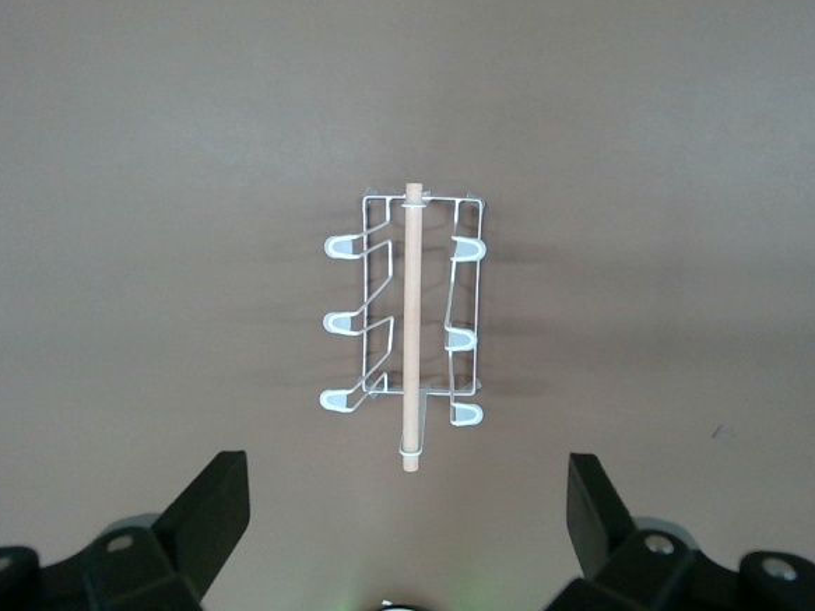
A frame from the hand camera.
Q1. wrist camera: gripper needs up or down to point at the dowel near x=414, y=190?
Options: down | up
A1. up

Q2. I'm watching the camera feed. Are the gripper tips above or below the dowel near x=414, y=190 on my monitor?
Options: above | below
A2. below

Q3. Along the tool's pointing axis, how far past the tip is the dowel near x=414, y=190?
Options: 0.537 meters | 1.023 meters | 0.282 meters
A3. 0.282 meters

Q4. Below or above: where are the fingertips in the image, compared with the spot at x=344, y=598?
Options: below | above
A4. above

